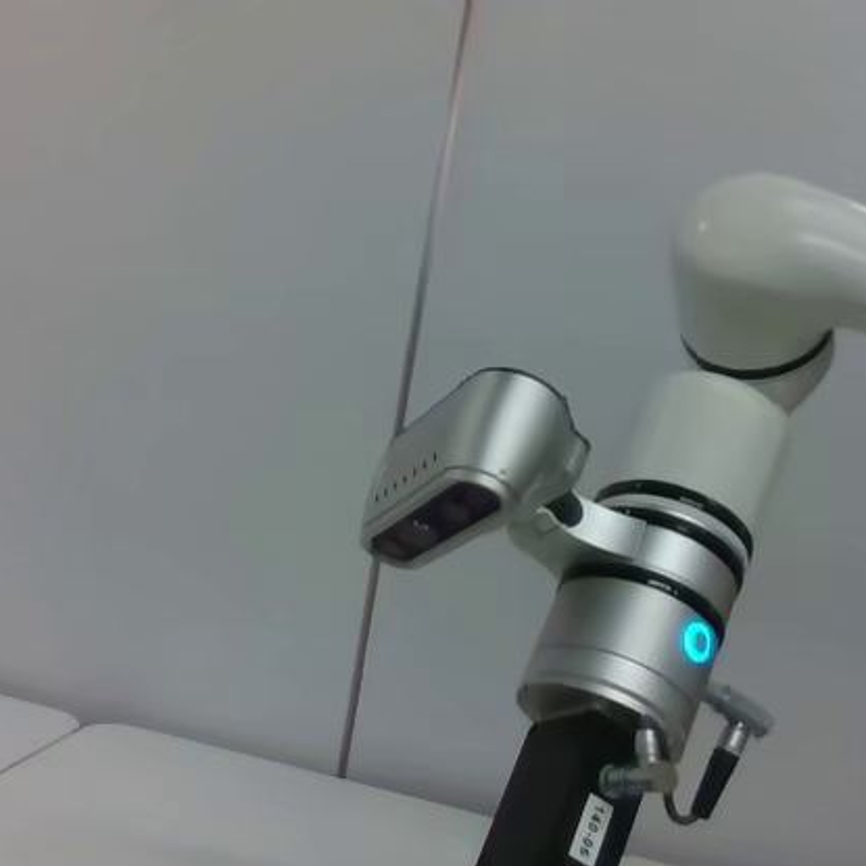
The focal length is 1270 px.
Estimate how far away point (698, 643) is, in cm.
47.3
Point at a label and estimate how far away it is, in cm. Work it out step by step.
Position in the image: (585, 846)
Edges: (580, 863), (602, 800)
Size in the image = √((602 - 580)² + (863 - 800)²) = 67 px
Real size ≈ 2.4 cm
Distance from the camera = focal length × real size / size in the image = 1270 × 2.4 / 67 = 45.5 cm
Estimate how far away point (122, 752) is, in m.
0.84
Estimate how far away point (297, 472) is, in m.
0.85
